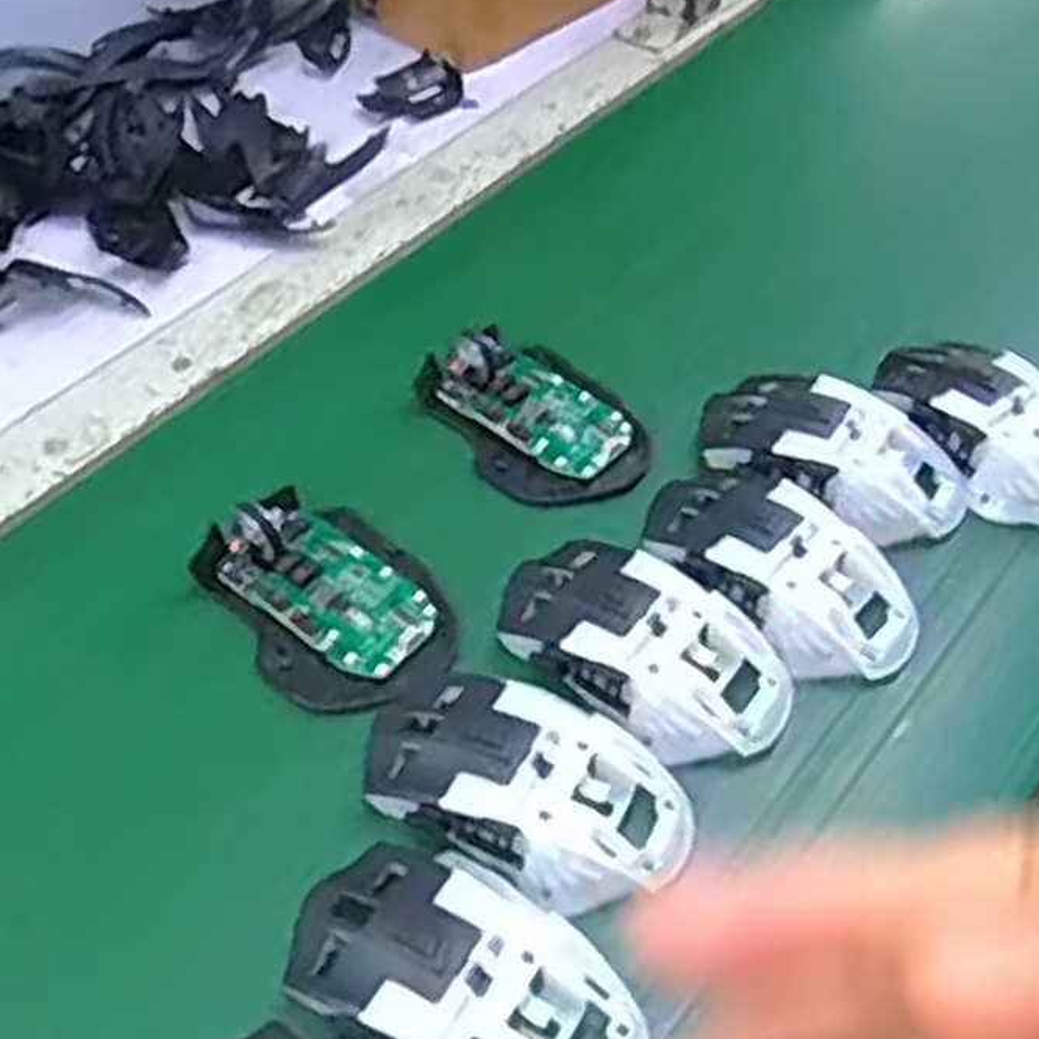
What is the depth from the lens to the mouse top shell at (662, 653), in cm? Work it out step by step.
Edge pixels: (524, 561), (779, 741)
Real size parallel to the image plane ≈ 11.8 cm
Apparent size = sqrt((779 - 524)^2 + (741 - 561)^2) = 312 px
Focal length ≈ 1240 px
Depth = focal length * real size / apparent size = 1240 * 11.8 / 312 = 46.9 cm
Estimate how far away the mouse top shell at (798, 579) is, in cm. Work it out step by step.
Edge pixels: (676, 480), (898, 674)
Real size parallel to the image plane ≈ 11.8 cm
Apparent size = sqrt((898 - 676)^2 + (674 - 480)^2) = 295 px
Depth = focal length * real size / apparent size = 1240 * 11.8 / 295 = 49.6 cm
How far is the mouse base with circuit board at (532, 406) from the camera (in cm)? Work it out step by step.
Edge pixels: (434, 352), (624, 492)
Real size parallel to the image plane ≈ 10.8 cm
Apparent size = sqrt((624 - 434)^2 + (492 - 352)^2) = 236 px
Depth = focal length * real size / apparent size = 1240 * 10.8 / 236 = 56.7 cm
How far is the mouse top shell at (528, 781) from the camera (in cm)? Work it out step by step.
Edge pixels: (388, 706), (678, 871)
Real size parallel to the image plane ≈ 11.6 cm
Apparent size = sqrt((678 - 388)^2 + (871 - 706)^2) = 334 px
Depth = focal length * real size / apparent size = 1240 * 11.6 / 334 = 43.1 cm
